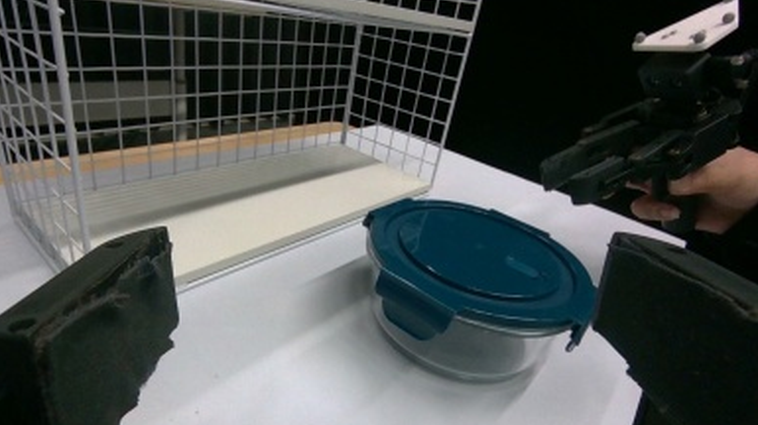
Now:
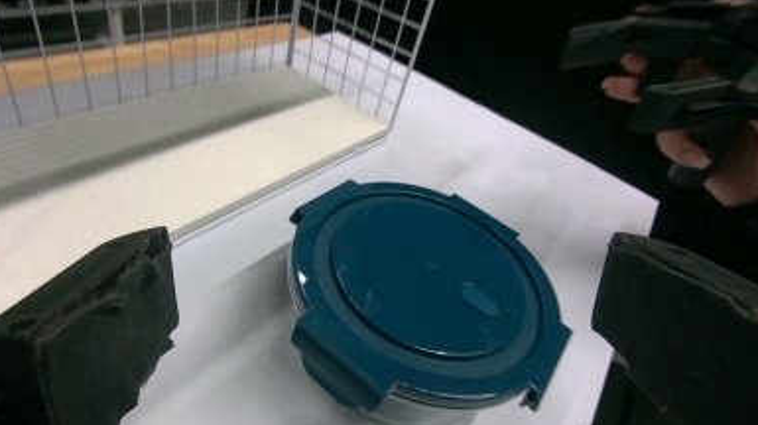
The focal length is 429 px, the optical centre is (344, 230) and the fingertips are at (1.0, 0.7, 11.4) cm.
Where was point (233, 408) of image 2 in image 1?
[323, 363]
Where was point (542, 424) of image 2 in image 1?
[593, 390]
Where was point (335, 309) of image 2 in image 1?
[407, 265]
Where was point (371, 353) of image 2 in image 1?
[439, 288]
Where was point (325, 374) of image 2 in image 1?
[403, 312]
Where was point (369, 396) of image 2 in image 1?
[440, 320]
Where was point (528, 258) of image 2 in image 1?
[558, 247]
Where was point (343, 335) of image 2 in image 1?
[416, 277]
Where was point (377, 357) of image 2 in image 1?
[444, 291]
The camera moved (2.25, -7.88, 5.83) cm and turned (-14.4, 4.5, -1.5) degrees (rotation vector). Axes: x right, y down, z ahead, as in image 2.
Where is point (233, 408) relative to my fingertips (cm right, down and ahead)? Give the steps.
Match in image 1: (323, 363)
Lens distortion: small
Corrected for the turn = (323, 363) rotated by (14.4, -4.5, 1.5) degrees = (289, 251)
Shift in y = 251 - 408 = -157 px
Pixels from centre = 251 - 230 = 21 px
Depth = (focal length × move down - pixels from centre × move ahead) / shift = (429 × (-7.88) - 21 × 5.83) / (-157) = (-3380.52 - 122.43) / (-157) = -3502.95 / (-157) = 22.3 cm
Right of the camera = (x - centre x) × depth / focal length = (233 - 344) × 22.3 / 429 = -5.8 cm
Down from the camera = (y - centre y) × depth / focal length = (408 - 230) × 22.3 / 429 = 9.3 cm
From the fingertips = (right, down, depth) - fingertips = (-5.8, 9.3, 22.3) - (1.0, 0.7, 11.4) = (-6.8, 8.6, 10.9) cm
Is that point where the fingertips would close? no
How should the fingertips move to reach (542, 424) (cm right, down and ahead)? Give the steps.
Match in image 1: (593, 390)
Lens distortion: small
Corrected for the turn = (593, 390) rotated by (14.4, -4.5, 1.5) degrees = (535, 277)
Shift in y = 277 - 424 = -147 px
Pixels from centre = 277 - 230 = 47 px
Depth = (focal length × move down - pixels from centre × move ahead) / shift = (429 × (-7.88) - 47 × 5.83) / (-147) = (-3380.52 - 274.01) / (-147) = -3654.53 / (-147) = 24.9 cm
Right of the camera = (x - centre x) × depth / focal length = (542 - 344) × 24.9 / 429 = 11.5 cm
Down from the camera = (y - centre y) × depth / focal length = (424 - 230) × 24.9 / 429 = 11.3 cm
From the fingertips = (right, down, depth) - fingertips = (11.5, 11.3, 24.9) - (1.0, 0.7, 11.4) = (10.5, 10.6, 13.5) cm
Is that point where the fingertips would close? no
